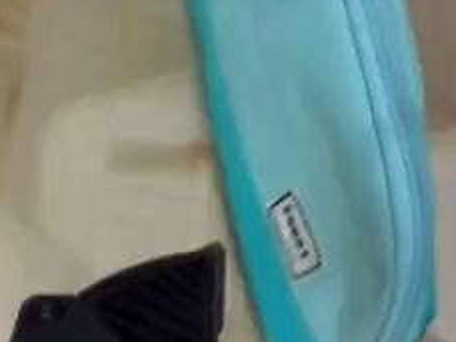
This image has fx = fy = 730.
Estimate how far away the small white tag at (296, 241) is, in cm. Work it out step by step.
True span ≈ 3.0 cm
Opposite edges: (280, 199), (309, 272)
Apparent span = sqrt((309 - 280)^2 + (272 - 199)^2) = 79 px
Depth = focal length * true span / apparent span = 730 * 3.0 / 79 = 27.7 cm
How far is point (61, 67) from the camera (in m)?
0.34
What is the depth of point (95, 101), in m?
0.33
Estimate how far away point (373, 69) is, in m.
0.24
